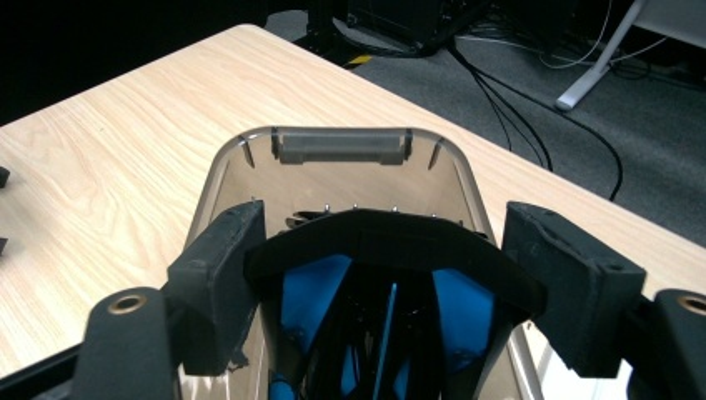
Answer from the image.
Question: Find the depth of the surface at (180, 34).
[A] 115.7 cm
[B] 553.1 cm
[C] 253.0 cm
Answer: [A] 115.7 cm

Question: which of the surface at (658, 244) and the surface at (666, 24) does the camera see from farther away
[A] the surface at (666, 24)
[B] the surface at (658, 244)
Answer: [A] the surface at (666, 24)

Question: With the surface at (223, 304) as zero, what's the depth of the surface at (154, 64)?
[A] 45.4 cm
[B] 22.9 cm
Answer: [A] 45.4 cm

